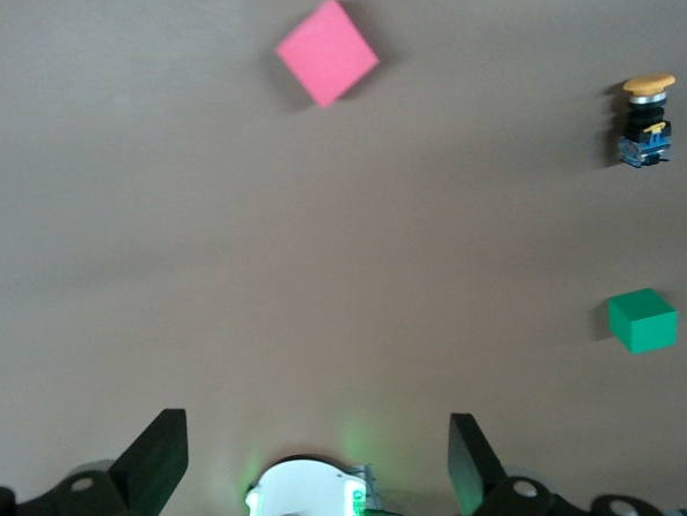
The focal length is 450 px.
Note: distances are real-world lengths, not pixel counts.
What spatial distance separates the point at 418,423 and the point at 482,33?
0.492m

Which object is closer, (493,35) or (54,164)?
(493,35)

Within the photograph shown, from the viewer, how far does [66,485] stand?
10.3 centimetres

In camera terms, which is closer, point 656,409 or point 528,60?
point 528,60

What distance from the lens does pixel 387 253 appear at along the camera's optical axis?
19.91 inches

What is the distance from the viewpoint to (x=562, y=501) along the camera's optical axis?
0.106 meters

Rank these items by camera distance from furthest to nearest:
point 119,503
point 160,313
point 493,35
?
1. point 160,313
2. point 493,35
3. point 119,503

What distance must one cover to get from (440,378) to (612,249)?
0.261 metres

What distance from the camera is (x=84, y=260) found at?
0.510 m

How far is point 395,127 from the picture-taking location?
17.44 inches

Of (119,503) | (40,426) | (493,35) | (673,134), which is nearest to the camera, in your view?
(119,503)

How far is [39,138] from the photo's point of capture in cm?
44.8

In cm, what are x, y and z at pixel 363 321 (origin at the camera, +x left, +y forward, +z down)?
(-2.4, 54.7, 7.9)

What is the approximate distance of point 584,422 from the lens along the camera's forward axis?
0.628 meters

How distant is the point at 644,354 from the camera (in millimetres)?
572

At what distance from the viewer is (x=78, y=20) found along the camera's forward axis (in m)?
0.401

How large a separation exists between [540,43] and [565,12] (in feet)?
0.100

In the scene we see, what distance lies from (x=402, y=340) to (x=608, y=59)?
0.367 m

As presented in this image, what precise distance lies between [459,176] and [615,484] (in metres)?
0.588

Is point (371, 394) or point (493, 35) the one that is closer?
point (493, 35)

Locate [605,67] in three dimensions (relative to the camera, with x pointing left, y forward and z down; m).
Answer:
(-0.247, 0.420, -0.179)

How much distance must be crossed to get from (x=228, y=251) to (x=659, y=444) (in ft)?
2.237

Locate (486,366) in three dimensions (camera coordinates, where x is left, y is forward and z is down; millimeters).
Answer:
(-187, 581, 143)
